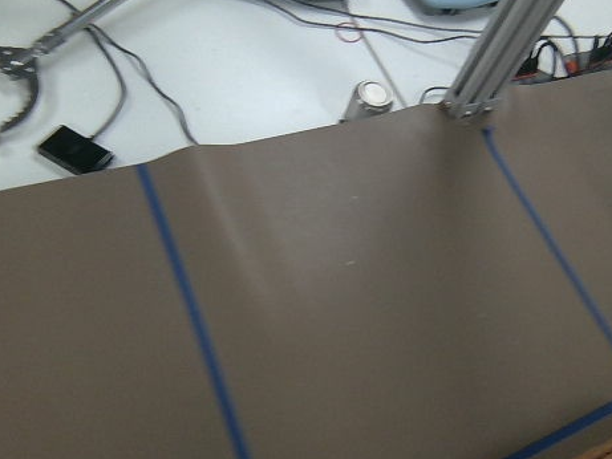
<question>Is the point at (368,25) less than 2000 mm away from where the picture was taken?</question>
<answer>Yes.</answer>
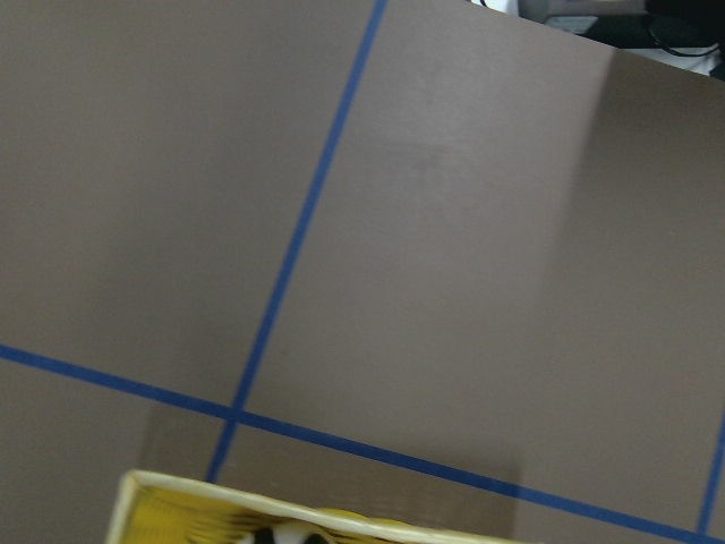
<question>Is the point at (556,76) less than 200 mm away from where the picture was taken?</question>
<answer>No.</answer>
